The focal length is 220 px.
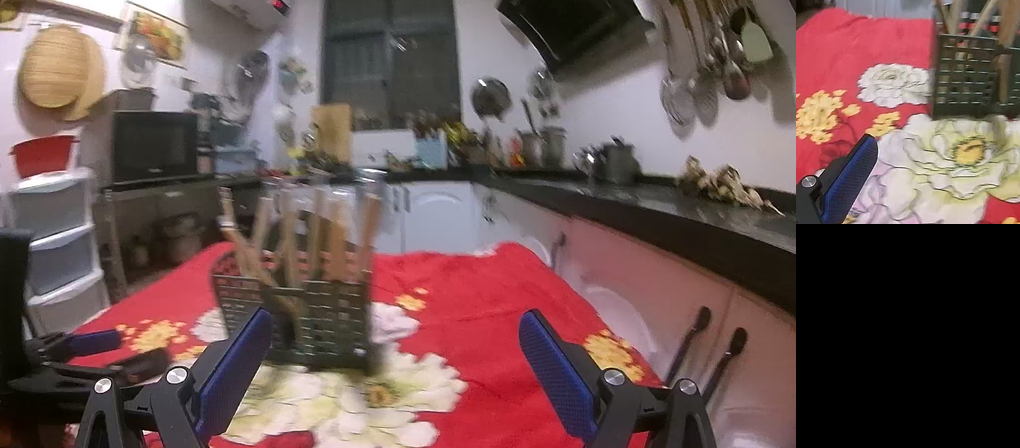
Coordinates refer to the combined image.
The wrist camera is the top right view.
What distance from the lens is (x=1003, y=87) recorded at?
244mm

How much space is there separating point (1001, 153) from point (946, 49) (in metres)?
0.124

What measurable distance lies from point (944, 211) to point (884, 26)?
0.469m

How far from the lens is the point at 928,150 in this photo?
219mm

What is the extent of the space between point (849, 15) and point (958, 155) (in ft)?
1.740

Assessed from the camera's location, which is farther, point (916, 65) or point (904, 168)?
point (916, 65)

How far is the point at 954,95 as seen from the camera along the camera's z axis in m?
0.249

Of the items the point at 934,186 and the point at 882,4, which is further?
the point at 882,4

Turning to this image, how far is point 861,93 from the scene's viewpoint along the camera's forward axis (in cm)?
29.6

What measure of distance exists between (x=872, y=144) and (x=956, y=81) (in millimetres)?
152

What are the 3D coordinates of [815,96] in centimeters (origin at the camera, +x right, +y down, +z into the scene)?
(-13.2, -1.6, 28.8)

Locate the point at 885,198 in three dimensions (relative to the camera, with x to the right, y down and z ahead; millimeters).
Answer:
(-23, 75, 176)

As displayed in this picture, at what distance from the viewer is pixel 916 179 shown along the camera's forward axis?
191 mm

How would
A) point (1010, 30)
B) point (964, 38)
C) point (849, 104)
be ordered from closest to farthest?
point (1010, 30) < point (964, 38) < point (849, 104)

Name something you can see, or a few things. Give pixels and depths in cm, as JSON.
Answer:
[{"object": "red flowered tablecloth", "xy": [822, 73], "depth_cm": 33.5}, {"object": "dark green grid caddy", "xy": [999, 74], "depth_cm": 23.2}]

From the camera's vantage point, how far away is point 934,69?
0.227m

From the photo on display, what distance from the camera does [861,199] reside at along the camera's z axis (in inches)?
6.89

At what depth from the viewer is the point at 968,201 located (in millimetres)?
172
